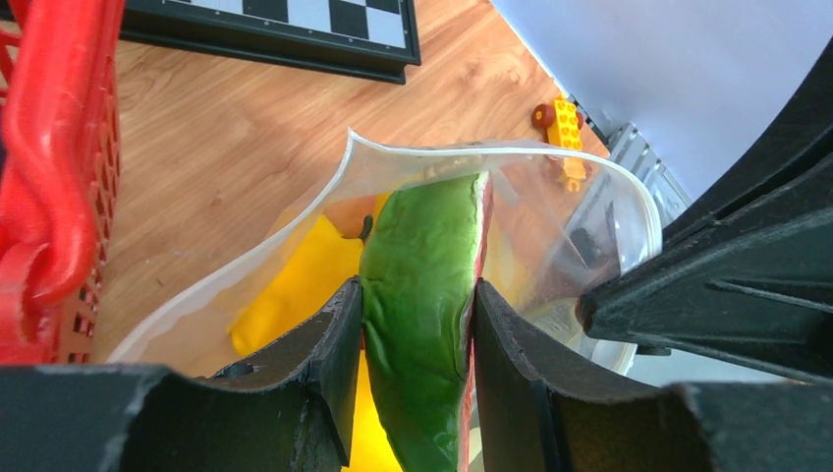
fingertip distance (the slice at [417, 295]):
2.1 centimeters
